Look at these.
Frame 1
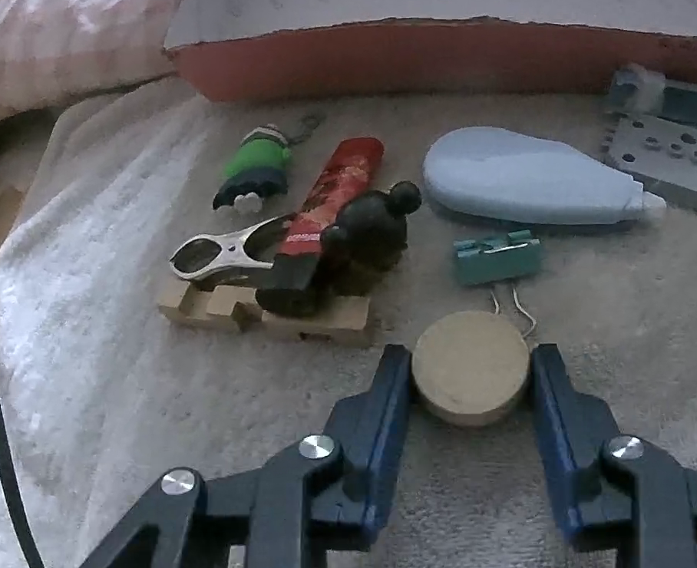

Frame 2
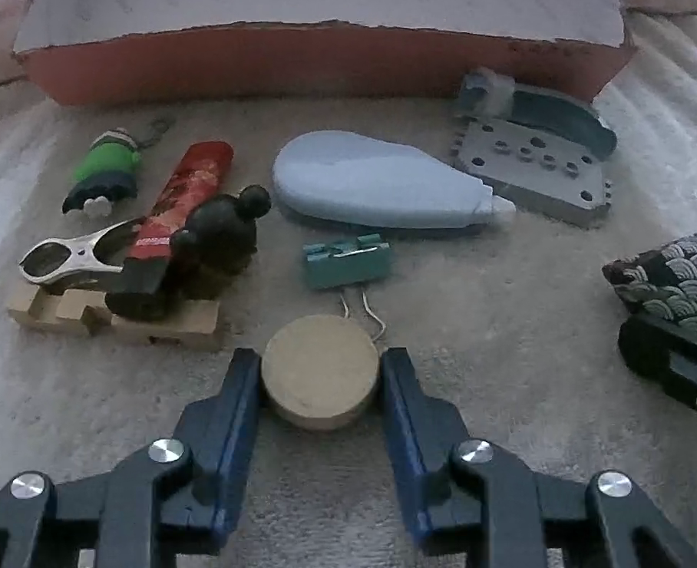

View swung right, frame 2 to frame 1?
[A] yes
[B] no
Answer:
B
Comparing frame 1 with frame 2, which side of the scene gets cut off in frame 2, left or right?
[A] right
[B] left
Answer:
B
